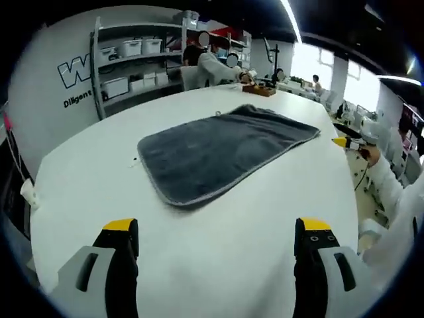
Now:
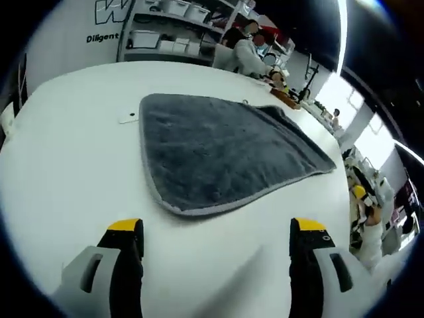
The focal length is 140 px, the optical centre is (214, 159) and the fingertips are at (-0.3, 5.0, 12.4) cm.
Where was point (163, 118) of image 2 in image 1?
[157, 153]
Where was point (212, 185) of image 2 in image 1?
[202, 183]
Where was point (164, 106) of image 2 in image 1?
[155, 144]
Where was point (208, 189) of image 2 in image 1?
[199, 187]
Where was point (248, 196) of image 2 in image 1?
[230, 183]
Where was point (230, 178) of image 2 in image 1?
[214, 176]
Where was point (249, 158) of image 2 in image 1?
[227, 157]
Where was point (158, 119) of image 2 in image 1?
[154, 155]
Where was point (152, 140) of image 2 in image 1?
[155, 170]
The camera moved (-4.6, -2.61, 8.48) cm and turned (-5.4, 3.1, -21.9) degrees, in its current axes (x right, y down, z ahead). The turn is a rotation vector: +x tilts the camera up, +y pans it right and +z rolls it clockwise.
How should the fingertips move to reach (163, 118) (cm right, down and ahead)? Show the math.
Same point in image 1: (157, 153)
Lens distortion: small
Without the rotation = (157, 153) rotated by (5.4, -3.1, 21.9) degrees = (156, 116)
Shift in x = 156 - 163 = -7 px, too small to triangulate
Depth: about 24.6 cm
Right of the camera: about -9.7 cm
Down from the camera: about -7.7 cm
Offset = (right, down, depth) - fingertips = (-9.7, -7.7, 24.6) - (-0.3, 5.0, 12.4) = (-9.4, -12.7, 12.2) cm
Between the fingers? no
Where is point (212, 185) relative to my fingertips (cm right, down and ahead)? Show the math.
Same point in image 1: (202, 183)
Lens distortion: small
Without the rotation = (202, 183) rotated by (5.4, -3.1, 21.9) degrees = (189, 162)
Shift in x = 189 - 212 = -23 px
Pixels from centre = 189 - 214 = -25 px
Depth = (focal length * move right - pixels from centre * move ahead) / shift = (140 * (-4.6) - (-25) * 8.48) / (-23) = (-644 - (-212)) / (-23) = -432 / (-23) = 18.8 cm
Right of the camera = (x - centre x) * depth / focal length = (212 - 214) * 18.8 / 140 = -0.3 cm
Down from the camera = (y - centre y) * depth / focal length = (185 - 159) * 18.8 / 140 = 3.5 cm
Offset = (right, down, depth) - fingertips = (-0.3, 3.5, 18.8) - (-0.3, 5.0, 12.4) = (0.0, -1.5, 6.4) cm
Between the fingers? no
